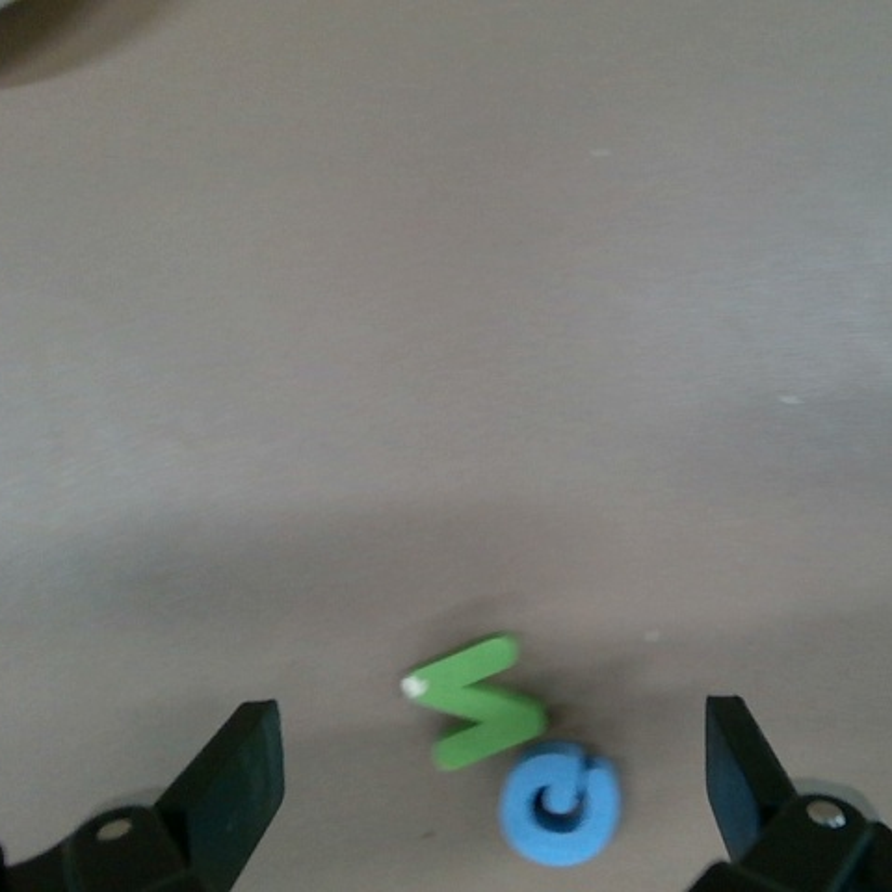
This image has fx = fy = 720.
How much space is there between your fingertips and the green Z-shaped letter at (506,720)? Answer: 3.6 cm.
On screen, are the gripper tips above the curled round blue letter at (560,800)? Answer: Yes.
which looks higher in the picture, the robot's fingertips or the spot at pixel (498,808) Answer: The robot's fingertips.
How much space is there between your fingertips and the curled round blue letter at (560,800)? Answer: 5.1 cm.
